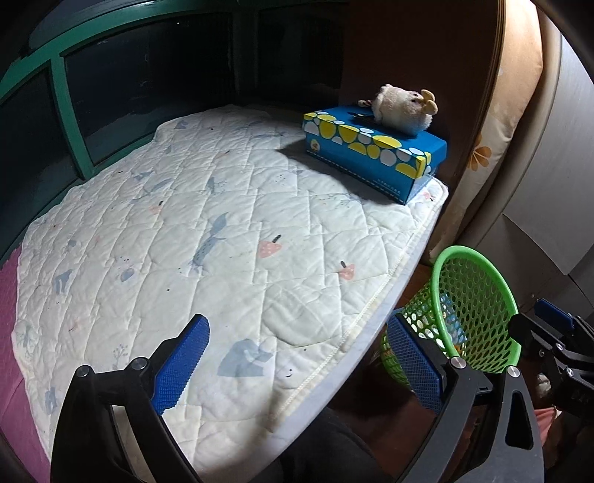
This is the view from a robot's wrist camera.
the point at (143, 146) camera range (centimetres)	50
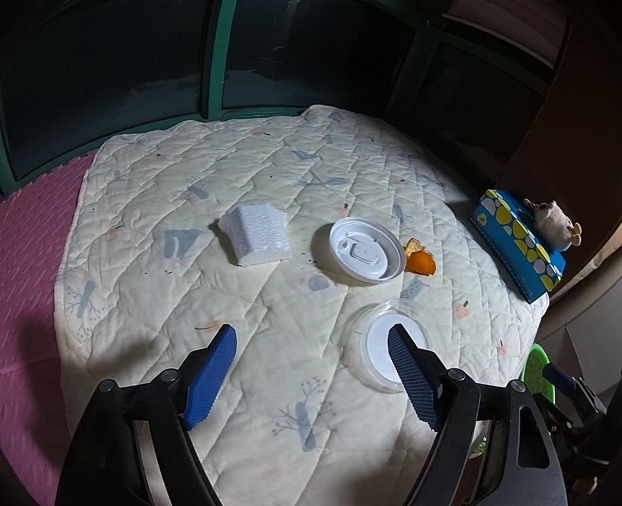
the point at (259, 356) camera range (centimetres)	19
